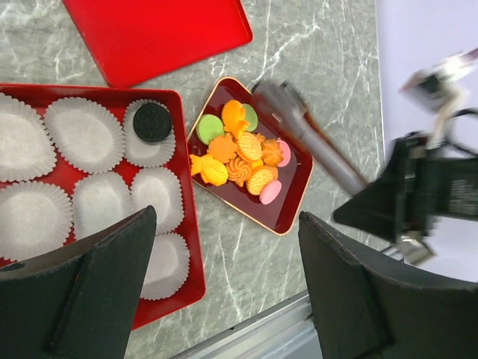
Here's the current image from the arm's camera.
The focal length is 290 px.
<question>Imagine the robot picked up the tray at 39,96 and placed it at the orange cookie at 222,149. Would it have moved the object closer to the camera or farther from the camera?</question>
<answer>farther</answer>
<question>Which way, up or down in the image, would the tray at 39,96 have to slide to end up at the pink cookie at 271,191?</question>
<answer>down</answer>
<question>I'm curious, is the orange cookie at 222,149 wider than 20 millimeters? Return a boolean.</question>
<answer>true</answer>
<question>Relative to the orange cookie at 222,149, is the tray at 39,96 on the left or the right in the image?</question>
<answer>left</answer>
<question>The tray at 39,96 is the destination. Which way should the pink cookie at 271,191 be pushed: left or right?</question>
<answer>left</answer>
